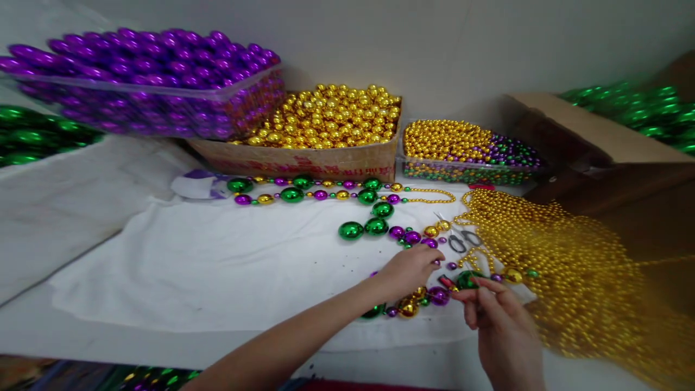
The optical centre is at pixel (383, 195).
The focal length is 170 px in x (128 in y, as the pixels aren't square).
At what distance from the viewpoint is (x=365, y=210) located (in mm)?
469

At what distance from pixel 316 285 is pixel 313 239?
4.87 inches

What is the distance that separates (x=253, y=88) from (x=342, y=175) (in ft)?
1.08

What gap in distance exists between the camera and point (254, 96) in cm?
41.5

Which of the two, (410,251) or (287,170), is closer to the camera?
(410,251)

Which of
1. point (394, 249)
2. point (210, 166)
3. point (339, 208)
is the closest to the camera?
point (394, 249)

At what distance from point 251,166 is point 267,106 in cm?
22.5

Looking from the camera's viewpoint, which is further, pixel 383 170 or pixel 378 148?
pixel 383 170

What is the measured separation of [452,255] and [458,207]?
176mm

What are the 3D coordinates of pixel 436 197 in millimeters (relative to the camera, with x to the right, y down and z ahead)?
(156, 7, 518)

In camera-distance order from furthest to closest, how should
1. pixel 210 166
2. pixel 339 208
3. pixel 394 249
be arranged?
pixel 210 166 → pixel 339 208 → pixel 394 249

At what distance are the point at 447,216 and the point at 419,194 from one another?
113mm

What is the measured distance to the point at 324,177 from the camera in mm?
527

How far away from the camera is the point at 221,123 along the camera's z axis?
0.35 metres

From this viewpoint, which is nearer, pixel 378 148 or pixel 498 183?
pixel 378 148

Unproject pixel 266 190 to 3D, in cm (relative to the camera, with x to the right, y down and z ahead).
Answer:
(-35.4, -2.0, 52.5)

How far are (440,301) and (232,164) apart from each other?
0.69 m

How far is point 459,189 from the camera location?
1.833 feet

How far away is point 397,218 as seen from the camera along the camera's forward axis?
1.504 ft

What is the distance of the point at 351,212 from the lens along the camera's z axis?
46.7 centimetres

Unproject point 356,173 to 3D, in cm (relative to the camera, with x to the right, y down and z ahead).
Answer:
(-7.8, -8.1, 49.1)

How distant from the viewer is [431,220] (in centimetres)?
45.3

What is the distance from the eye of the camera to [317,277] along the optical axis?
346mm
